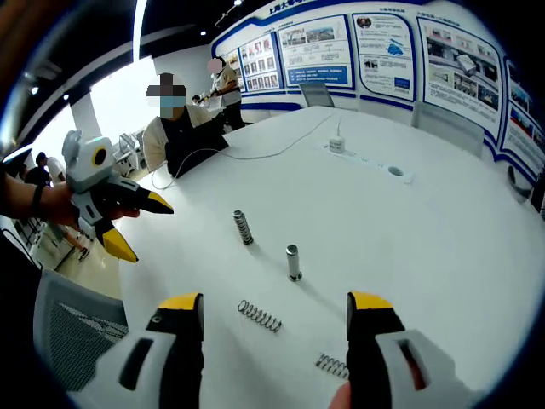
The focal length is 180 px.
Relative to the camera, is the loose spring near (260,315) farther off than the spot at pixel (321,183)?
A: No B: Yes
A
Please tell me the depth of the spot at pixel (405,123) as seen from the camera.
A: 265.8 cm B: 954.7 cm C: 503.8 cm D: 140.3 cm
D
What's the camera depth reading for the spot at pixel (219,279)?
A: 21.8 cm B: 37.5 cm C: 64.6 cm D: 12.6 cm
A
